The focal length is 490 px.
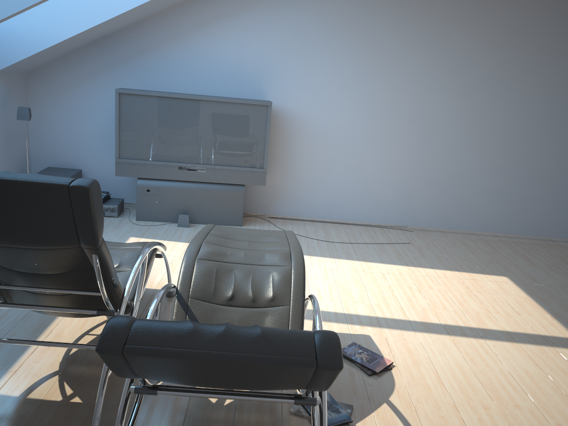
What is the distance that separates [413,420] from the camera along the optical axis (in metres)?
2.66

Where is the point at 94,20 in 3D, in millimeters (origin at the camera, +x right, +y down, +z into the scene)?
(-1908, -1930, 4941)

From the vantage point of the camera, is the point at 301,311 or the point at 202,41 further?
the point at 202,41

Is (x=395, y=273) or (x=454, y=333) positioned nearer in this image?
(x=454, y=333)

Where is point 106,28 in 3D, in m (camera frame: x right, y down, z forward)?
(-1.89, -1.97, 5.23)

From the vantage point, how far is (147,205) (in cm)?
558

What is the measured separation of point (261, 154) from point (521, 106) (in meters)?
3.18

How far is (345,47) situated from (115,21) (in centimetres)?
253

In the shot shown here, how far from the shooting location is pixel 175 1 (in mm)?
5415

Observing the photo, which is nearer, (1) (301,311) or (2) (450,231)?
(1) (301,311)

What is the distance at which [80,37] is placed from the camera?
515 cm

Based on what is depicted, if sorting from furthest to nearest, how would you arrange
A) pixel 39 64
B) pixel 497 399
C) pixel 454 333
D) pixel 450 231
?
pixel 450 231
pixel 39 64
pixel 454 333
pixel 497 399

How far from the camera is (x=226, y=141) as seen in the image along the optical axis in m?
5.53

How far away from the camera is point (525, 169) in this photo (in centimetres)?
611

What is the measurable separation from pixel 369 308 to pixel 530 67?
379 cm

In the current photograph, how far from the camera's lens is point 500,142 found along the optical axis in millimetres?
6016

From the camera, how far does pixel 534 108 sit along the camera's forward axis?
5.91 meters

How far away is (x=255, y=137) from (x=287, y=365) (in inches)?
169

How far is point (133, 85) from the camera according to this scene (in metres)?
5.77

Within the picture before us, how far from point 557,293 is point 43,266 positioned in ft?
14.4

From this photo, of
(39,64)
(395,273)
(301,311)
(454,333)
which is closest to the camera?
(301,311)

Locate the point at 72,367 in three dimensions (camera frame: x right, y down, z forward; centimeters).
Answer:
(-122, 89, 285)

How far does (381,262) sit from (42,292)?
3.35 m
